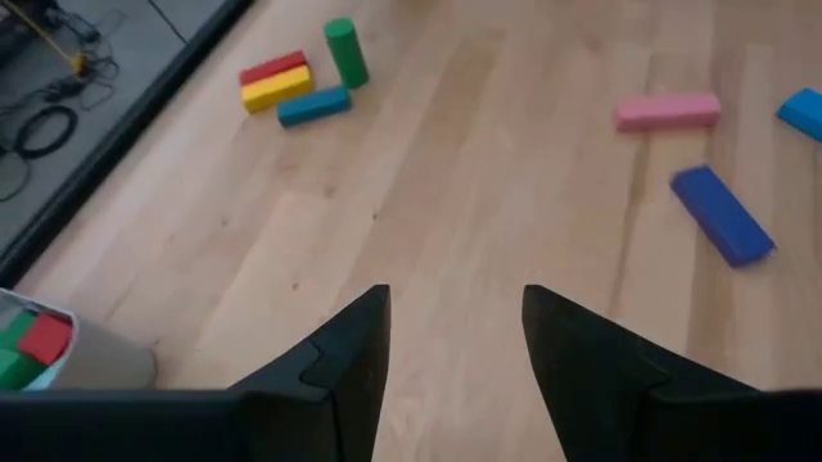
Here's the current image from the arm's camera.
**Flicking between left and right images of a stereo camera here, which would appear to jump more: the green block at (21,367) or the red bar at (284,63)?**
the green block

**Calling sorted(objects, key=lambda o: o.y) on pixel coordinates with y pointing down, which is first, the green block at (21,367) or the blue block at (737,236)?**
the blue block

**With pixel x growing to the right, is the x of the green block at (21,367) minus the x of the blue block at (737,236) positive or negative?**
negative

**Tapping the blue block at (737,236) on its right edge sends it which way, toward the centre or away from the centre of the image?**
toward the centre

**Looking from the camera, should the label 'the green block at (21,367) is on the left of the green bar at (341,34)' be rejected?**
no

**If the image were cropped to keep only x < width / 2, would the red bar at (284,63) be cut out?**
no

